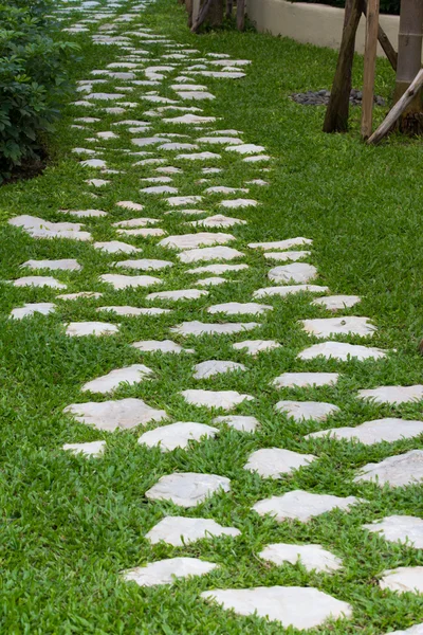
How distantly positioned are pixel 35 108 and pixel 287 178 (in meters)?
1.91

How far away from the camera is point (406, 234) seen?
533 cm

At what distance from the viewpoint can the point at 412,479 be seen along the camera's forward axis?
286 cm

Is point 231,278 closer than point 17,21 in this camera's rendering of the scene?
Yes

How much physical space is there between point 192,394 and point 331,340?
32.0 inches

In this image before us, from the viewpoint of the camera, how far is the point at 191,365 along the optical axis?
3.77 metres

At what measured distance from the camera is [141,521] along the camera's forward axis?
2.63m

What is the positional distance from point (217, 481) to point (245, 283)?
6.61 feet

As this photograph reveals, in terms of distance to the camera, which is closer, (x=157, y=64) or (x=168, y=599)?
(x=168, y=599)

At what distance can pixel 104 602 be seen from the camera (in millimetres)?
2271

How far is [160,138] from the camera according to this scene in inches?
318

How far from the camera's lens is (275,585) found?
2.37 m

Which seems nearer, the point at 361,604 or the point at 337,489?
the point at 361,604

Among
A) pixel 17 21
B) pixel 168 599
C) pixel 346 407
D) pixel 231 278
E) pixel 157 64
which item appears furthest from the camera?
pixel 157 64

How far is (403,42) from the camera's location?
780 cm

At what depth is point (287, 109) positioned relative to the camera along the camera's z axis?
29.3ft

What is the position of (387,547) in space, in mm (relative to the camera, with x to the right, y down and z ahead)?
(491, 641, 2510)

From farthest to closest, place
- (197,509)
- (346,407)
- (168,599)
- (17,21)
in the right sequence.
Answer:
(17,21)
(346,407)
(197,509)
(168,599)

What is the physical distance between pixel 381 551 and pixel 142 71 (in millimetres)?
9513

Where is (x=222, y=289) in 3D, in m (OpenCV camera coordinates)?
(0.06, -0.15, 4.66)

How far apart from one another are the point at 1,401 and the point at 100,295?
1.31 metres

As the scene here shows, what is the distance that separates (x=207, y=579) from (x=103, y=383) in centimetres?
137

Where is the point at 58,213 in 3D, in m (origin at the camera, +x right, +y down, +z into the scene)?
(-1.01, -0.69, 5.97)
